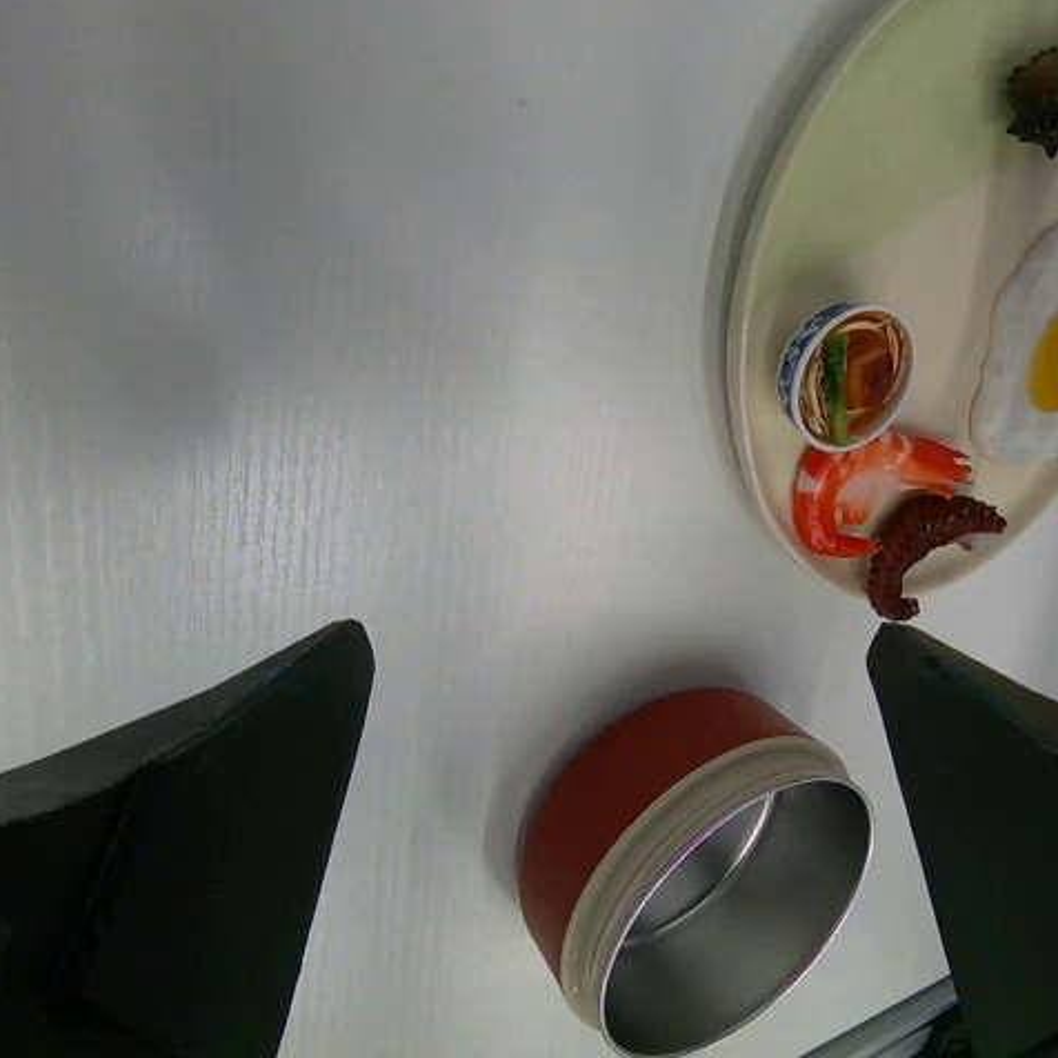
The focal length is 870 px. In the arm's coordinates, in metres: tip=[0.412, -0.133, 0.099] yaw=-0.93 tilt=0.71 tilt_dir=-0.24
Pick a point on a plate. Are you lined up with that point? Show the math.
Plate: pixel (903, 203)
Where the gripper would land if it went straight down: (436, 485)
Gap right in the image ≈ 0.146 m
Gap up in the image ≈ 0.062 m
Image right, in the arm's axes = (cos(yaw), sin(yaw)) = (cos(-0.93), sin(-0.93)) = (0.598, -0.802)
Image up, in the arm's axes = (-sin(yaw), cos(yaw)) = (0.802, 0.598)
Move = gap right × image right + gap up × image up = 0.146 × (0.598, -0.802) + 0.062 × (0.802, 0.598) = (0.137, -0.080) m
Goal = tip + move = (0.412, -0.133) + (0.137, -0.080) = (0.549, -0.213) m
Distance to move = √(0.137² + (-0.080)²) = 0.159 m
Lined up (within 0.02 m)? 0.159 ≥ 0.02, so no
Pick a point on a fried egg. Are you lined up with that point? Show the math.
Fried egg: pixel (1030, 412)
Where the gripper would land if it went straight down: (436, 485)
Gap right in the image ≈ 0.220 m
Gap up in the image ≈ -0.012 m, ignoring height (the point only appears above the landing spot because of the viewpoint)
Image right, in the arm's axes = (cos(yaw), sin(yaw)) = (cos(-0.93), sin(-0.93)) = (0.598, -0.802)
Image up, in the arm's axes = (-sin(yaw), cos(yaw)) = (0.802, 0.598)
Move = gap right × image right + gap up × image up = 0.220 × (0.598, -0.802) + (-0.012) × (0.802, 0.598) = (0.122, -0.184) m
Goal = tip + move = (0.412, -0.133) + (0.122, -0.184) = (0.534, -0.317) m
Distance to move = √(0.122² + (-0.184)²) = 0.221 m
Lined up (within 0.02 m)? 0.221 ≥ 0.02, so no
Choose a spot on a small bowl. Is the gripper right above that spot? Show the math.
Small bowl: pixel (803, 347)
Where the gripper would land if it went straight down: (436, 485)
Gap right in the image ≈ 0.095 m
Gap up in the image ≈ 0.028 m
Image right, in the arm's axes = (cos(yaw), sin(yaw)) = (cos(-0.93), sin(-0.93)) = (0.598, -0.802)
Image up, in the arm's axes = (-sin(yaw), cos(yaw)) = (0.802, 0.598)
Move = gap right × image right + gap up × image up = 0.095 × (0.598, -0.802) + 0.028 × (0.802, 0.598) = (0.079, -0.059) m
Goal = tip + move = (0.412, -0.133) + (0.079, -0.059) = (0.491, -0.192) m
Distance to move = √(0.079² + (-0.059)²) = 0.099 m
Lined up (within 0.02 m)? 0.099 ≥ 0.02, so no
